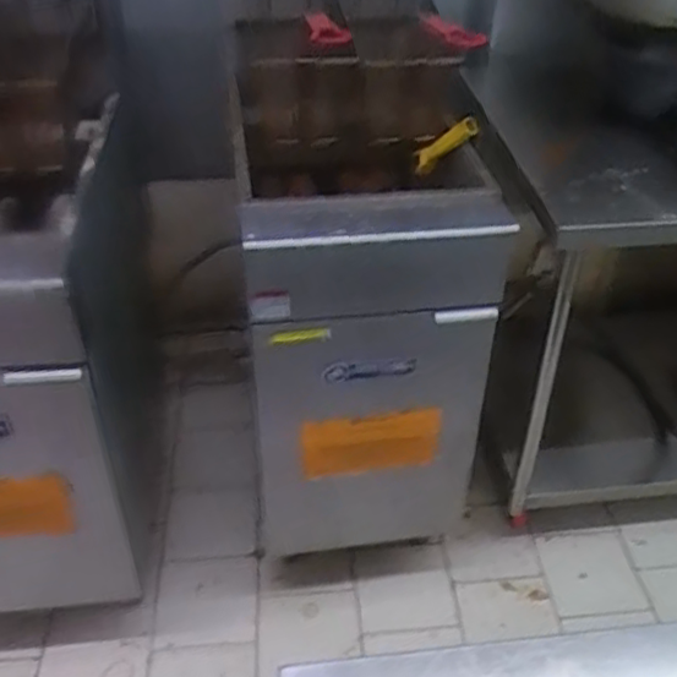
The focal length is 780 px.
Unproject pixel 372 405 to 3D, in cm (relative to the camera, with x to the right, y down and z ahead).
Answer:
(6.0, 11.7, 135.5)

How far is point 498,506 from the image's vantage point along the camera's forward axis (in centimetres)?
183.0

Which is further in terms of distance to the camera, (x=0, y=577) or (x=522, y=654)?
(x=0, y=577)

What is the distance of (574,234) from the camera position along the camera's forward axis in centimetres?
123.2

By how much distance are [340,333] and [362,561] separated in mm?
703

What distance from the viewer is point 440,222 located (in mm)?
1167

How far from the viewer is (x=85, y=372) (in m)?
1.172

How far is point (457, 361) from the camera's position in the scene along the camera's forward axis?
131.4 cm

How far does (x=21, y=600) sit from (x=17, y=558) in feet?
0.404

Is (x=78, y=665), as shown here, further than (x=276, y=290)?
Yes

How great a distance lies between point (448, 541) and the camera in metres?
1.784

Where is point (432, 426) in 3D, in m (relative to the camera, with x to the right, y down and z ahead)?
(0.171, 0.159, 1.408)

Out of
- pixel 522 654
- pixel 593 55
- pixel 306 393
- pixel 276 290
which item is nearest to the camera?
pixel 522 654

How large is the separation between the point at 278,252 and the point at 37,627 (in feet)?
3.331

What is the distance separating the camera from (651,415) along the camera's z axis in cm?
224.4

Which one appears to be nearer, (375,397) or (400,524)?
(375,397)

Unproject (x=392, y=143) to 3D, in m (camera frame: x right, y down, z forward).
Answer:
(0.099, -0.356, 1.425)

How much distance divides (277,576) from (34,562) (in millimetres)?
511

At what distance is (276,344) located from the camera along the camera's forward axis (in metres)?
1.251

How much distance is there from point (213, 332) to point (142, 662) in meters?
1.168

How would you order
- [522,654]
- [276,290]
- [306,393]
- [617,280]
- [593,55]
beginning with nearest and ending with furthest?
[522,654]
[276,290]
[306,393]
[593,55]
[617,280]

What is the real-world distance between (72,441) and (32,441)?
0.195 feet

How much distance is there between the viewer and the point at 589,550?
1.761 metres
